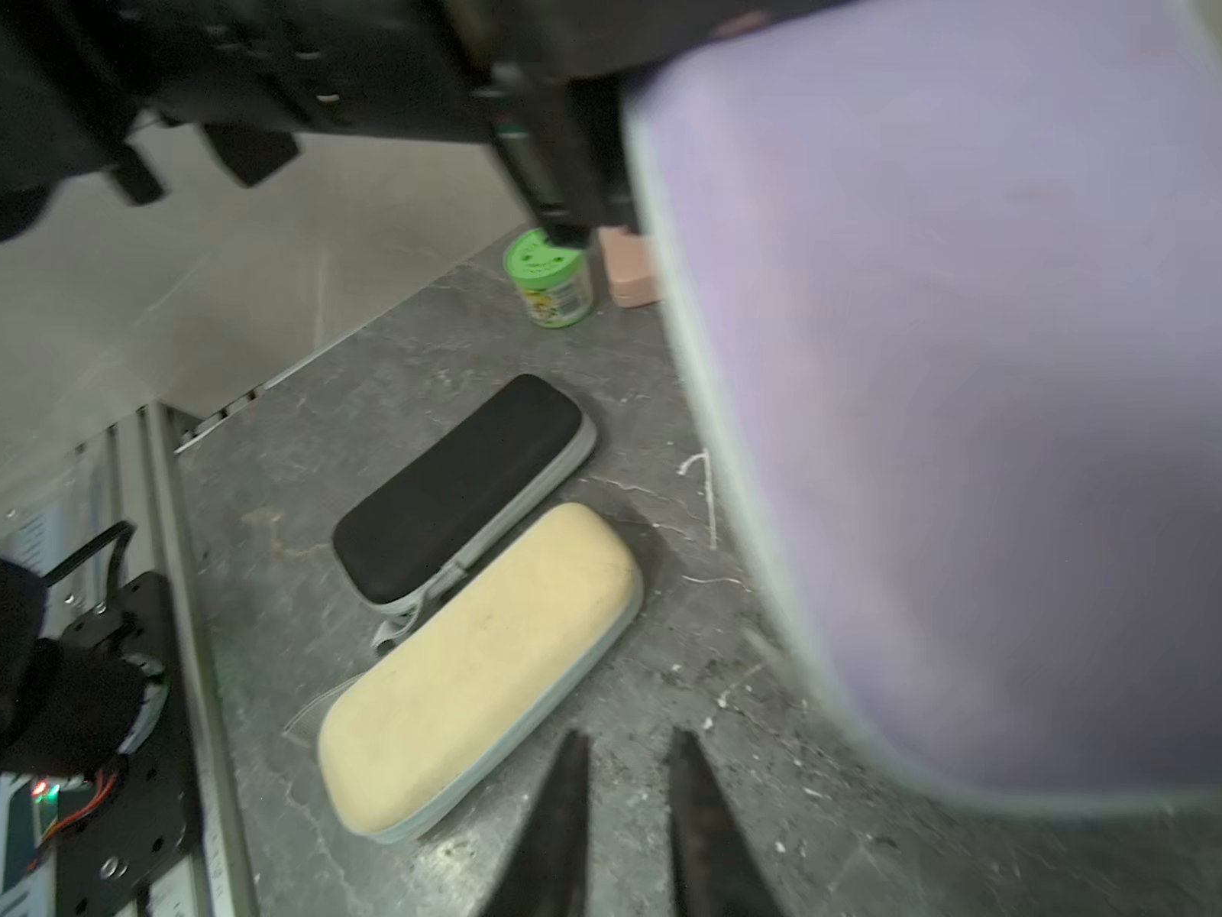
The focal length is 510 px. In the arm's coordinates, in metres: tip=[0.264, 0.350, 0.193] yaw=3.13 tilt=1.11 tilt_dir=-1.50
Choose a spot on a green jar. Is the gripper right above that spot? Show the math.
Green jar: pixel (551, 278)
Where the gripper would land: (700, 825)
Error right in the picture ≈ -0.091 m
Error up in the picture ≈ 0.330 m
Picture right, in the arm's axes = (cos(yaw), sin(yaw)) = (cos(3.13), sin(3.13)) = (-1.000, 0.012)
Picture up, in the arm's axes = (-sin(yaw), cos(yaw)) = (-0.012, -1.000)
Move = error right · picture right + error up · picture up = -0.091 · (-1.000, 0.012) + 0.330 · (-0.012, -1.000) = (0.087, -0.331) m
Goal = tip + move = (0.264, 0.350) + (0.087, -0.331) = (0.351, 0.019) m
Length of the move = √(0.087² + (-0.331)²) = 0.342 m
Lined up (within 0.02 m)? 0.342 ≥ 0.02, so no
